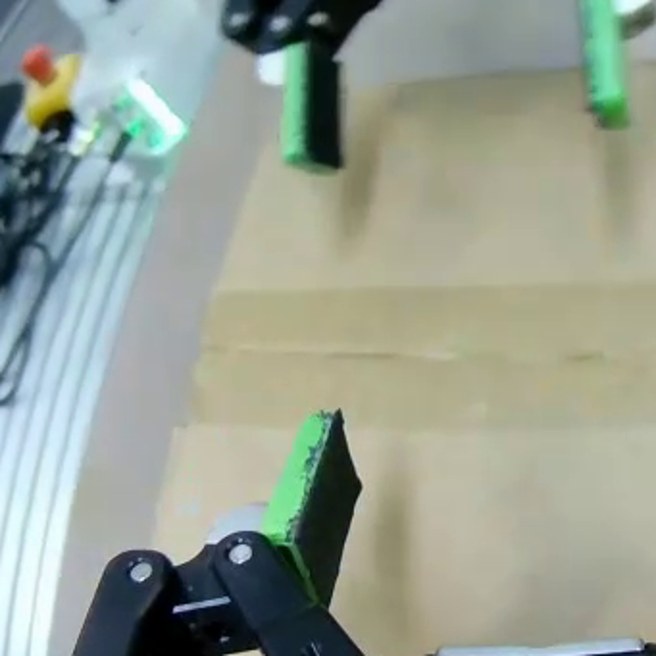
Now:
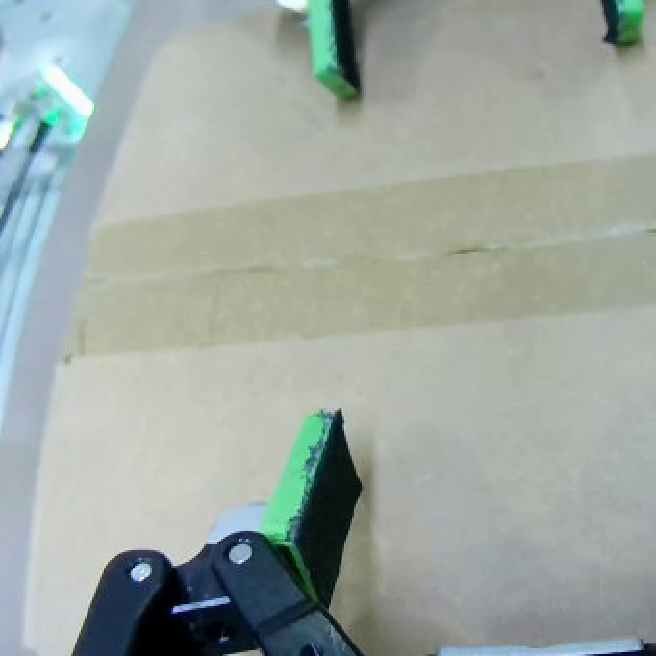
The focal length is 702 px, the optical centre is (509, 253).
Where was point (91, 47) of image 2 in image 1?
[177, 63]
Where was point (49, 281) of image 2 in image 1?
[137, 309]
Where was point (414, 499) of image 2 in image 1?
[533, 591]
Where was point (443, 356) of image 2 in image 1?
[565, 463]
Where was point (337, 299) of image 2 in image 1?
[465, 398]
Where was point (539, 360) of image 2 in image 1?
[652, 474]
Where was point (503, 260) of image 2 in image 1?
[622, 376]
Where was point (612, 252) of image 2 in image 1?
out of view
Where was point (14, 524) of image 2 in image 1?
[93, 544]
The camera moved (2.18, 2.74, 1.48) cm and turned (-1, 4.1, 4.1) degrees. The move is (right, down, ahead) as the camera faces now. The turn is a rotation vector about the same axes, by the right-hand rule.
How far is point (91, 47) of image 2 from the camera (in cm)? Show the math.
In image 1: (177, 63)
Lens distortion: too large to triangulate
Depth by eye ≈ 56.1 cm
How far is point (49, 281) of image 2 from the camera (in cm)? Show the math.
In image 1: (137, 309)
Lens distortion: too large to triangulate
Depth by eye ≈ 34.7 cm
